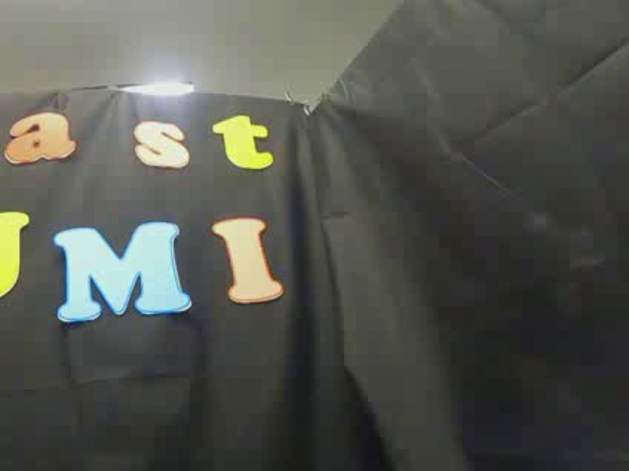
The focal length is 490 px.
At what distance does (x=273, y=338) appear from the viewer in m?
1.429

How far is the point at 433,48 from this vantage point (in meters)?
1.301

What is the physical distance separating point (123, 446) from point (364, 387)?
65.7 cm

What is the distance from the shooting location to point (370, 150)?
1.581m

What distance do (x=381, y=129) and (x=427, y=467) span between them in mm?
1114

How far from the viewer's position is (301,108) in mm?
2179

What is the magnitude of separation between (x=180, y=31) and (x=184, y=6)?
250 mm

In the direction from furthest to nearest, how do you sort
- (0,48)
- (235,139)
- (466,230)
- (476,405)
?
1. (0,48)
2. (235,139)
3. (466,230)
4. (476,405)

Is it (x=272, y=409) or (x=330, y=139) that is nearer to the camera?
(x=272, y=409)

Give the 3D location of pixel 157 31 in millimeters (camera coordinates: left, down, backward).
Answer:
(929, -1734, -3100)

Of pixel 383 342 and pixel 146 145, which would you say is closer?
pixel 383 342

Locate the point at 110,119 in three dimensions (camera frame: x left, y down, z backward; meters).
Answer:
(0.733, -0.554, -1.736)

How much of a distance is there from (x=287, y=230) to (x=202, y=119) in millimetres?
668

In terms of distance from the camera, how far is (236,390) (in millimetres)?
1283

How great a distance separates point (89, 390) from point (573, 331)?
1.156m

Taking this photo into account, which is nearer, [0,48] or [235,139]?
[235,139]

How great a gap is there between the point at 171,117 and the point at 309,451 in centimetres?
149.5

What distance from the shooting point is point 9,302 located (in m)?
1.146

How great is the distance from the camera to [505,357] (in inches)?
37.39

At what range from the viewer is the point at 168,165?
1698 mm

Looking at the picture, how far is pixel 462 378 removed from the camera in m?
1.027

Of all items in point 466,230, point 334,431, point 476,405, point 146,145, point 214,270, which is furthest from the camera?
point 146,145

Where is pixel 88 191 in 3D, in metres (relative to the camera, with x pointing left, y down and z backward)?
(0.724, -0.195, -1.491)
